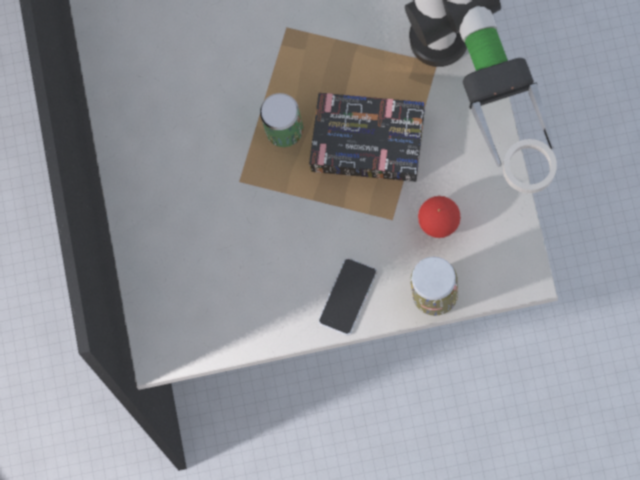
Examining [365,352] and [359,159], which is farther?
[365,352]

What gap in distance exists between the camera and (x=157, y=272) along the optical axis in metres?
3.921

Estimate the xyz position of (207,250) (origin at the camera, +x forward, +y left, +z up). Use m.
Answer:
(3.925, 0.215, -0.020)

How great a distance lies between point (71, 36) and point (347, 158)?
0.696 m

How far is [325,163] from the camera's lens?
3899 mm

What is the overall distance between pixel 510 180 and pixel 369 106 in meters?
0.347

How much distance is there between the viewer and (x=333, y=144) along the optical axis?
12.823 ft

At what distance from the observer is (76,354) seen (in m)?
4.746

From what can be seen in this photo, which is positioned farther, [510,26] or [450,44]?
[510,26]

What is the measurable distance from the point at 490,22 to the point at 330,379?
1178 millimetres

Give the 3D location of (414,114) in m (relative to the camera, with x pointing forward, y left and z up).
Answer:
(3.912, -0.180, 0.239)

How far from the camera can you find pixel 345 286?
387.5 centimetres

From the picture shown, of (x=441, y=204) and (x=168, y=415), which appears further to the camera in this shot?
(x=168, y=415)

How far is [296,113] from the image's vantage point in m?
3.871

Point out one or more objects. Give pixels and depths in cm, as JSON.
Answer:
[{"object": "jar", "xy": [434, 286], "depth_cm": 374.3}, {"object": "can", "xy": [281, 120], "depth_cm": 386.9}]

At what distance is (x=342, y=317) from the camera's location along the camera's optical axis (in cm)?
385.9

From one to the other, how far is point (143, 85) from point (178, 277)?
0.400 meters

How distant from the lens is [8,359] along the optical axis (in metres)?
4.756
